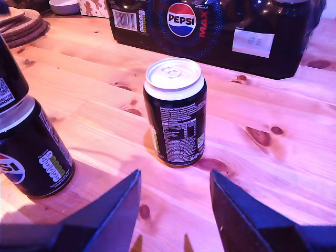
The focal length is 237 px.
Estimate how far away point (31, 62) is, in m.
0.510
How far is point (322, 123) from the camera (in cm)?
32.0
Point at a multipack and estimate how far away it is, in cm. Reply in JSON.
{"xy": [220, 32], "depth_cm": 39.5}
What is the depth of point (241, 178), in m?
0.270
